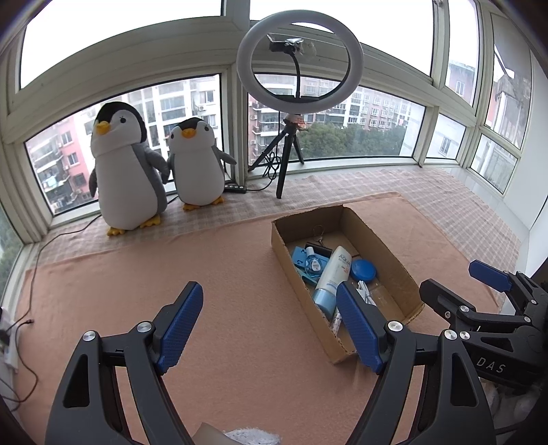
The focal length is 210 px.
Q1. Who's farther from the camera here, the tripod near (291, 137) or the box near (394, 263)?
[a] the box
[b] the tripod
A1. b

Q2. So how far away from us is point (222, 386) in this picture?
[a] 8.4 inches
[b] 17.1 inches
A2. a

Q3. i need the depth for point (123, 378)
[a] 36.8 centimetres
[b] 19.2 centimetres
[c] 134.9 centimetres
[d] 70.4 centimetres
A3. b

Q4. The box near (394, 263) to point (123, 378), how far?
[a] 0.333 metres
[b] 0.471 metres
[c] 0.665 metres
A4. b

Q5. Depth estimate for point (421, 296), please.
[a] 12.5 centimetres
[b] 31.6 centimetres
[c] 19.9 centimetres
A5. a

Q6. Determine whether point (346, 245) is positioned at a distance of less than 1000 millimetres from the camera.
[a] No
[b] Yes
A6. b

